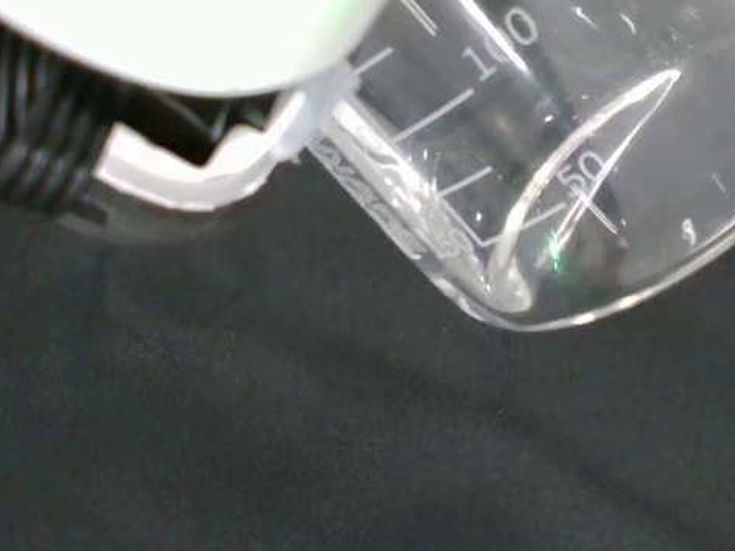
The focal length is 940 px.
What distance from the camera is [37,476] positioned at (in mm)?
228

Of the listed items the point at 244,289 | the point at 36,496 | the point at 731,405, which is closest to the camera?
the point at 36,496

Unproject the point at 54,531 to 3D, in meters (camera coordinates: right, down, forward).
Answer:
(-0.074, 0.061, 0.226)

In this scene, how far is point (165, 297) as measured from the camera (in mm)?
247

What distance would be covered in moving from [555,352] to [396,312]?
0.048 metres

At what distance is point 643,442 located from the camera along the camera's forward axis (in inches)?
10.54

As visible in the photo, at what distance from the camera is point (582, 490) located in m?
0.260

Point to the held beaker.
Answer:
(585, 141)

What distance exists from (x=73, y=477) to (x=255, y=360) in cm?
5.3

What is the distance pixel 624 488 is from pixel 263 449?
0.336 feet

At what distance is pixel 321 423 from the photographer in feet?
0.812

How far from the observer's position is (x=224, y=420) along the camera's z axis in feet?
0.794

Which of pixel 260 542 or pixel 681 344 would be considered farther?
pixel 681 344

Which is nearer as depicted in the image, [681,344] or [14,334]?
[14,334]

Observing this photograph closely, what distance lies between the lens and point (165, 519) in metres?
0.232

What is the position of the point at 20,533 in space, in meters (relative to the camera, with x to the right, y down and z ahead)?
(-0.082, 0.061, 0.224)

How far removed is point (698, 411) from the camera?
27.4 cm

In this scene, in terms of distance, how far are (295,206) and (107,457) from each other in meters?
0.083
